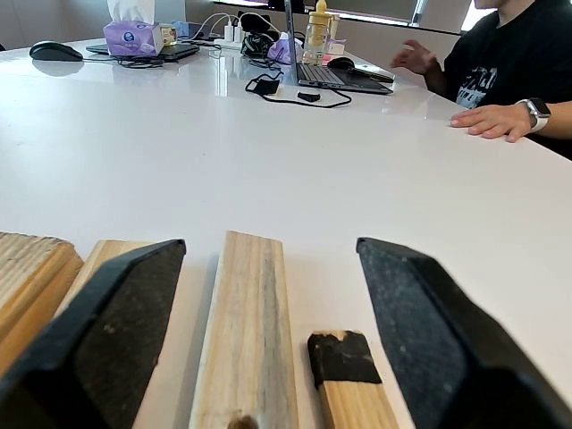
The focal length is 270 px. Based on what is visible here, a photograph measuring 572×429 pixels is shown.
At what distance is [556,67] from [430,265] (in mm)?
904

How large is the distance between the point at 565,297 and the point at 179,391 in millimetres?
239

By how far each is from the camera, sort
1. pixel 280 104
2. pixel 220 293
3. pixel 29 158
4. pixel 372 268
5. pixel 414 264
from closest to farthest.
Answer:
pixel 414 264, pixel 372 268, pixel 220 293, pixel 29 158, pixel 280 104

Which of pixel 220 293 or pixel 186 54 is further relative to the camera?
pixel 186 54

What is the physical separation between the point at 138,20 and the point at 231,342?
812 mm

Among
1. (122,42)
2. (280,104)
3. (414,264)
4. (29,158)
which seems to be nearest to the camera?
(414,264)

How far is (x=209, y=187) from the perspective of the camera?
0.237 m

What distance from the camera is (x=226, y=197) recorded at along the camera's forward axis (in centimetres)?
22.8

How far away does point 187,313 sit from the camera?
0.139 meters

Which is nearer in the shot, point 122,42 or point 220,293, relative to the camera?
point 220,293

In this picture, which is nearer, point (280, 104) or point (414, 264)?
point (414, 264)

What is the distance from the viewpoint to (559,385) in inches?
4.98

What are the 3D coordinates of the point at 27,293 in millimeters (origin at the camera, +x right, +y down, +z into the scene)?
(-100, 25, 107)

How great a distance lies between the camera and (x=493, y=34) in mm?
746

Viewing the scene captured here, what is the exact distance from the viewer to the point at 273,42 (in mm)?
955

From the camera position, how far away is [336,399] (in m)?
0.101

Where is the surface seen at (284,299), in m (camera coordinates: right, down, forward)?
(0.002, 0.033, 0.126)

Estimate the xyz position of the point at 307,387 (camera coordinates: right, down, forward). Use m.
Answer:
(0.012, 0.068, 0.117)

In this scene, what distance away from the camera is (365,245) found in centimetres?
9.7

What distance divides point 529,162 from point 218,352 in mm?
508

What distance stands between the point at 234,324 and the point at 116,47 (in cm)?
78.8

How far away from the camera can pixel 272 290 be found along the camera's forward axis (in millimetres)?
129
